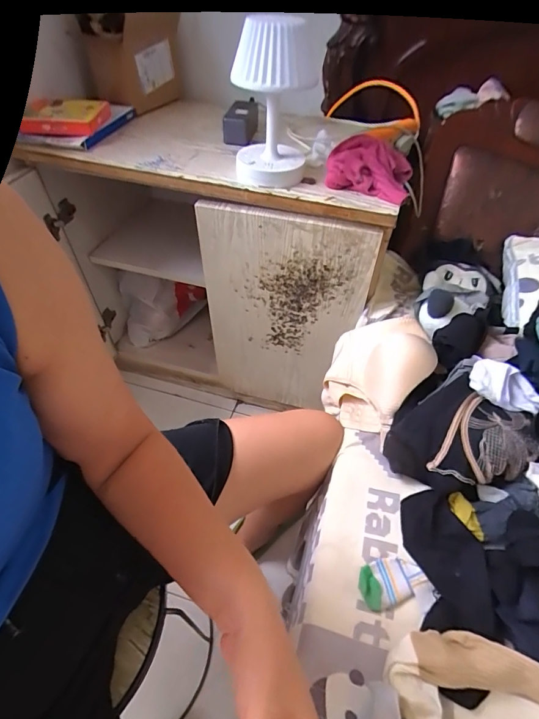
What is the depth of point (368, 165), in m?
0.652
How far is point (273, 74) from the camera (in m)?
0.565
